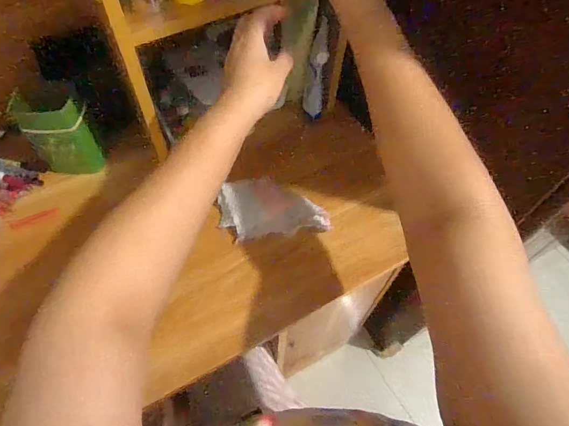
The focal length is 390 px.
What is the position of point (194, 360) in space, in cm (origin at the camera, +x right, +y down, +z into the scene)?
(-11.2, 18.3, 48.2)

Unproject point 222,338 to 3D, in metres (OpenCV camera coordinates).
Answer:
(-0.081, 0.163, 0.506)

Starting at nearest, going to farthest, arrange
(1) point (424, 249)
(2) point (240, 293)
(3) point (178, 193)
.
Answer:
(3) point (178, 193), (1) point (424, 249), (2) point (240, 293)

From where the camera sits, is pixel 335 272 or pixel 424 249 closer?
pixel 424 249

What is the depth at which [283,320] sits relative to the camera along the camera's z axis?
530 millimetres

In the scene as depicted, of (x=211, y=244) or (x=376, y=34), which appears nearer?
(x=376, y=34)

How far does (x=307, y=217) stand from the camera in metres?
0.586

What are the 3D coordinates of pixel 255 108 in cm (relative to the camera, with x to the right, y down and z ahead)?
(-2.9, -10.5, 39.3)

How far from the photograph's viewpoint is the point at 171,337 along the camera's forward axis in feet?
1.573

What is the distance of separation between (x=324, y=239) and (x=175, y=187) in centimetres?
27.9

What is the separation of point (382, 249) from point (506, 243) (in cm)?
21.7

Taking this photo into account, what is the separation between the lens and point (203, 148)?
36.4 centimetres

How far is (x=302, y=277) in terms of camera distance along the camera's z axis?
0.549 meters

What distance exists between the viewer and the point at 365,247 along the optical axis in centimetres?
55.4

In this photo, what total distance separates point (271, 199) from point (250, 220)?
0.150 feet

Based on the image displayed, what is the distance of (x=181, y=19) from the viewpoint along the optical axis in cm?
46.6

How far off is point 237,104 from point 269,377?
48.4 cm

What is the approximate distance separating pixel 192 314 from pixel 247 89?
290mm

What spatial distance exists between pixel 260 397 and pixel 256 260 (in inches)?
9.32

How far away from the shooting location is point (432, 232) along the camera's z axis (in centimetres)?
38.0

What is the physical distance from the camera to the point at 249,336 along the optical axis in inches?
20.32

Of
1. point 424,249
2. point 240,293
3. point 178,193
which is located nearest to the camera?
point 178,193

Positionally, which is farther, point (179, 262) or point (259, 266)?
point (259, 266)
